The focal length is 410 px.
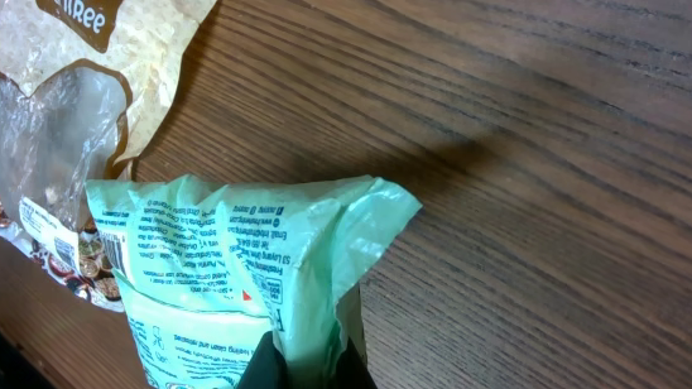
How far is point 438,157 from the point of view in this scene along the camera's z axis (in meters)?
0.166

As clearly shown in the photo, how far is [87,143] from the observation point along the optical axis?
22.0 centimetres

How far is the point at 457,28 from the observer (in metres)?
0.155

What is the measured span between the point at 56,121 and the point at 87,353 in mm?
182

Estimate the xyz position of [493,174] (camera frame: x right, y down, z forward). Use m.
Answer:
(0.055, -0.007, 0.159)

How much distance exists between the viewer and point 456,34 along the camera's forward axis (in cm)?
15.5

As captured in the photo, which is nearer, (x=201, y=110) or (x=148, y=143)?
(x=201, y=110)

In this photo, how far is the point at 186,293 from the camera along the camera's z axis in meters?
0.105

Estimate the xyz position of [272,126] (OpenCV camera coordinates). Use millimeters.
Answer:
(-36, -32, 195)

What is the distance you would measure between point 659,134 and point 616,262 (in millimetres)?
44

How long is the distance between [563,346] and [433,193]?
0.076 metres

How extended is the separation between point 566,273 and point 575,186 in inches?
1.28

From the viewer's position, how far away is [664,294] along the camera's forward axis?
143 mm

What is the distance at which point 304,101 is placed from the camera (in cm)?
18.6

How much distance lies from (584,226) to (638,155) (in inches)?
1.12

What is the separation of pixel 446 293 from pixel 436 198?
41 millimetres

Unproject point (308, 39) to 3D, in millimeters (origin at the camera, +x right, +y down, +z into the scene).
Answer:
(-17, -68, 180)

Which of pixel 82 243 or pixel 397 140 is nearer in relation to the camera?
pixel 397 140

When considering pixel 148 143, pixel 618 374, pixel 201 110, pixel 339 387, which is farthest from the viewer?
pixel 148 143

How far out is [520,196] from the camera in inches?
6.14

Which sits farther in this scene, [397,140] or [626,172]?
[397,140]

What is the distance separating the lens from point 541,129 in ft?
0.490

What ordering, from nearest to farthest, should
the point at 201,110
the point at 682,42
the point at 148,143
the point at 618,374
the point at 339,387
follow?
1. the point at 339,387
2. the point at 682,42
3. the point at 618,374
4. the point at 201,110
5. the point at 148,143
